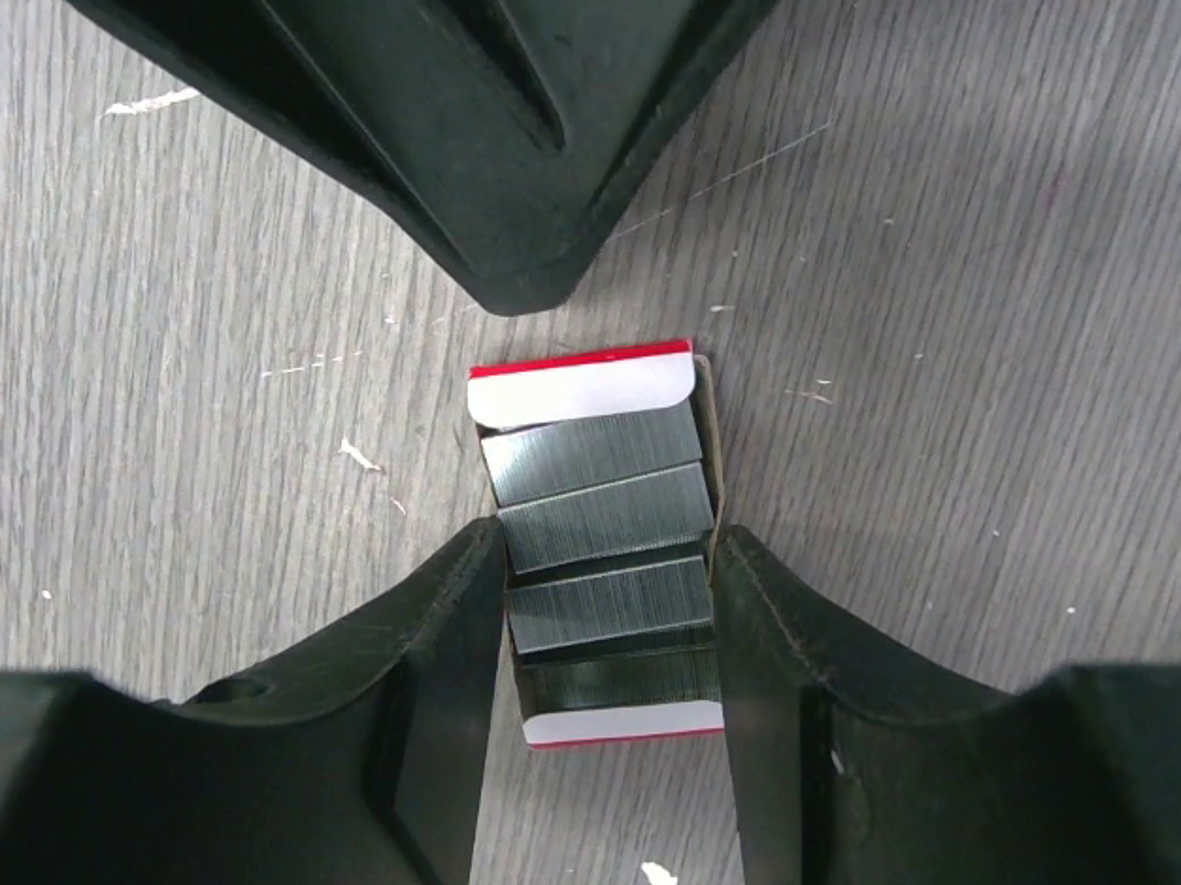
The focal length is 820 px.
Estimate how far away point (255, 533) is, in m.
0.156
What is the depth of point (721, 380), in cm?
14.5
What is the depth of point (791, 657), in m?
0.084
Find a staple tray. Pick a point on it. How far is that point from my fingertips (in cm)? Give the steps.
Where the fingertips would meet: pixel (605, 541), depth ~ 14.9 cm
Staple tray: pixel (587, 385), depth ~ 13.4 cm
Ahead = object depth - fingertip depth = 13.4 - 14.9 = -1.5 cm
Right of the fingertips ~ -0.3 cm
Down from the fingertips ~ -2.7 cm
Distance = sqrt(ahead**2 + right**2 + down**2) = sqrt((-1.5)**2 + (-0.3)**2 + (-2.7)**2) = 3.1 cm
